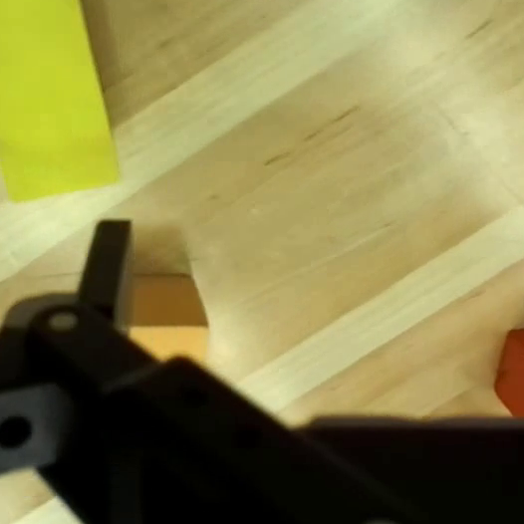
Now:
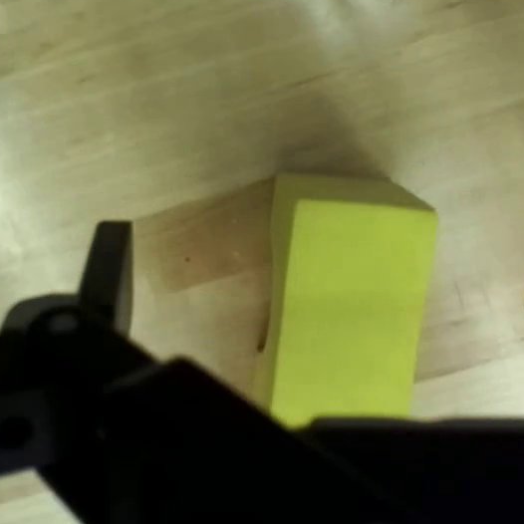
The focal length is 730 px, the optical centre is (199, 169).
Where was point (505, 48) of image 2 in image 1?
out of view
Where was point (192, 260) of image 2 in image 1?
out of view
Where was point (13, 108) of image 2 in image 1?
out of view
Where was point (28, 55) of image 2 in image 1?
out of view
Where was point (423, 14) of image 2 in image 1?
out of view
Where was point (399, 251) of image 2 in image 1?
out of view
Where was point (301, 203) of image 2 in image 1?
out of view
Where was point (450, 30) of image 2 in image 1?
out of view
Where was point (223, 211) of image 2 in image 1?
out of view
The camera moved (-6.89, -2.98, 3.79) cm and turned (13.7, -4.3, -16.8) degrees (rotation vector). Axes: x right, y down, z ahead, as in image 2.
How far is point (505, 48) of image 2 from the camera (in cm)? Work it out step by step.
Same point in image 1: out of view, so can't triangulate
Depth ≈ 21.2 cm
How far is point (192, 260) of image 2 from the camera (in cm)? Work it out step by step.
Same point in image 1: out of view, so can't triangulate
Depth ≈ 22.3 cm
